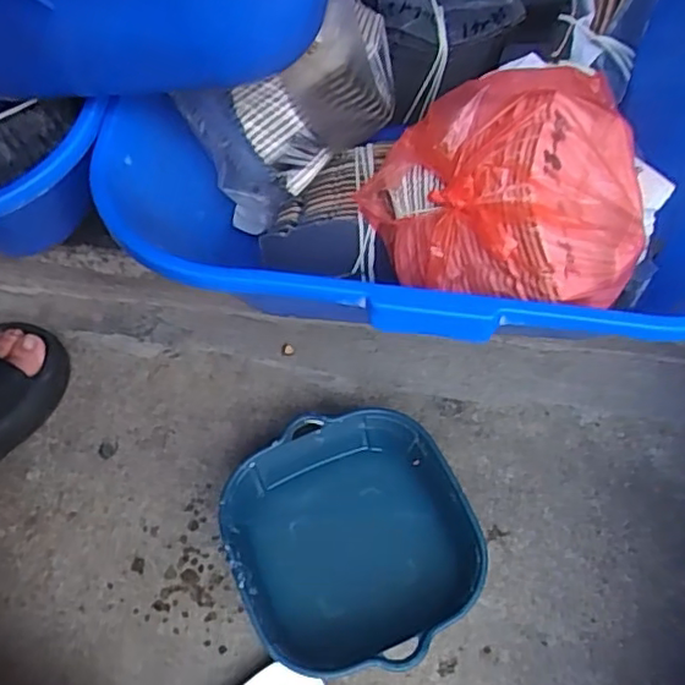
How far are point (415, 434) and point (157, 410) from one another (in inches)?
10.27

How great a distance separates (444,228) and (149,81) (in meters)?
0.230

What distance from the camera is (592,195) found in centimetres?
48.3

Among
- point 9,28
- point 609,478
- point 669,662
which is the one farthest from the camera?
point 609,478

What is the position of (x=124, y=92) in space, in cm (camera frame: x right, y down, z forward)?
(-15.7, -17.9, 50.0)

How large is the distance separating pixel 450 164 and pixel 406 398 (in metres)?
0.267

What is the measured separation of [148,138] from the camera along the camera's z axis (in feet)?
1.920

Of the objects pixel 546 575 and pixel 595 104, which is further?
pixel 546 575

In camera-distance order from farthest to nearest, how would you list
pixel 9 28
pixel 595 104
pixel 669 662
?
pixel 669 662, pixel 595 104, pixel 9 28

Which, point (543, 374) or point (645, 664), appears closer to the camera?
point (645, 664)

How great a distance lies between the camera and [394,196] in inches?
20.63

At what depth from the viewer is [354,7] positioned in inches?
25.67

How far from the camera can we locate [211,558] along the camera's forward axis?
24.08 inches

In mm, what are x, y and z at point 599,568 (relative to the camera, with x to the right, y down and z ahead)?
(221, 194, 600)

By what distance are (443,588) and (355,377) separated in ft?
0.744

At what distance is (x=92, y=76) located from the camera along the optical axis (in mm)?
482

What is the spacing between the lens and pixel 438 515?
581mm

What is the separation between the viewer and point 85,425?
67.4cm

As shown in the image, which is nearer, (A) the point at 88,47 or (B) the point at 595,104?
(A) the point at 88,47

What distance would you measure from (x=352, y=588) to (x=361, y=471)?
99 millimetres

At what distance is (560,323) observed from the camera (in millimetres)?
445

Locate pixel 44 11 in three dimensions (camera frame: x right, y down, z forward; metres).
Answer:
(-0.171, -0.190, 0.400)

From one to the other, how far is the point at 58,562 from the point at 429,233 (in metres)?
0.430
